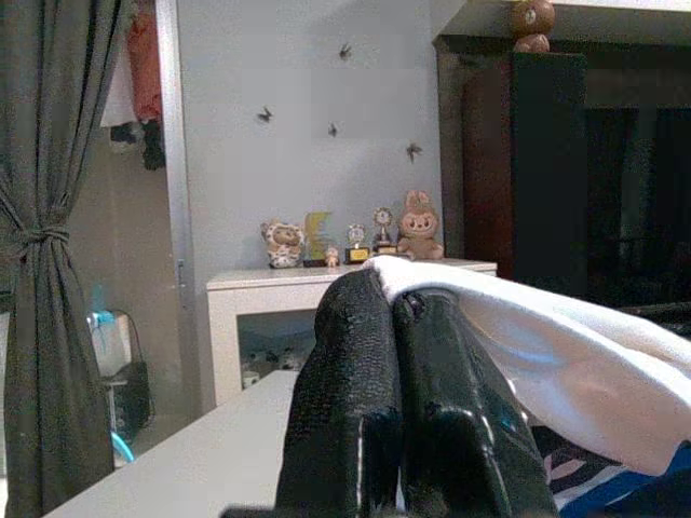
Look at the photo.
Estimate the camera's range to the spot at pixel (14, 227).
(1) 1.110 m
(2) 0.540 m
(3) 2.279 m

1

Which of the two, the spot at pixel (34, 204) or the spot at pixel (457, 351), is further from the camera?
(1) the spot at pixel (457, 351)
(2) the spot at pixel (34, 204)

2

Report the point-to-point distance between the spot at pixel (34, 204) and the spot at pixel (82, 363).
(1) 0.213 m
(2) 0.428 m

2

